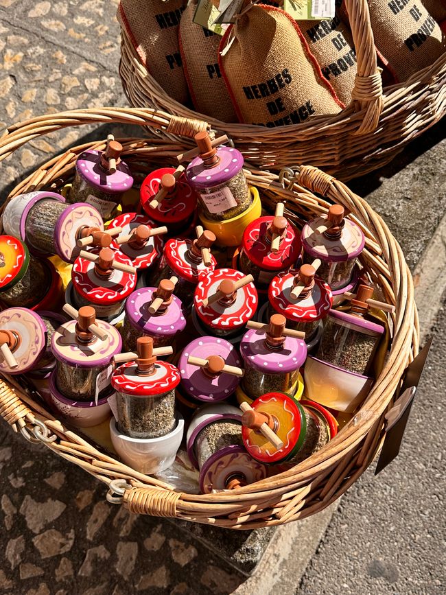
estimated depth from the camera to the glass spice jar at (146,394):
701 mm
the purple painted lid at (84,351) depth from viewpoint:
725 mm
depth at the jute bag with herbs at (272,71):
882 mm
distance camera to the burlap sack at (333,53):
941 mm
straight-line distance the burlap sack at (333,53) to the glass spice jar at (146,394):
459 mm
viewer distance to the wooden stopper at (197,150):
793 mm
